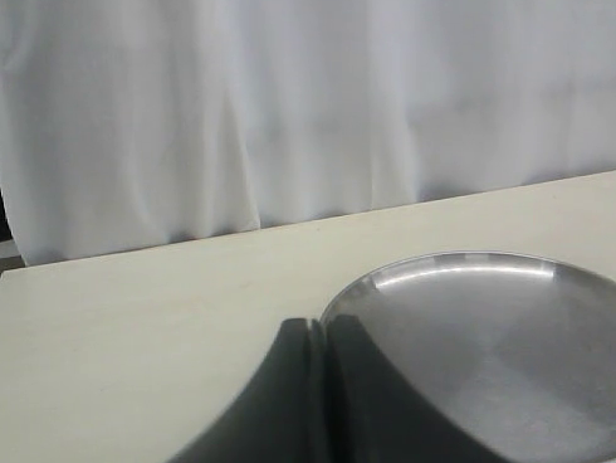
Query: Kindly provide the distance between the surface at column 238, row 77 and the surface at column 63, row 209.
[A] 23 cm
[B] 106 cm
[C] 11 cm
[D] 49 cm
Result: A
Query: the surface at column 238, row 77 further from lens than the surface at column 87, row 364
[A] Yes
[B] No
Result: A
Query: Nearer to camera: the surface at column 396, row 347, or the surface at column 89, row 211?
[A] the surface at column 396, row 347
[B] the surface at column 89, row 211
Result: A
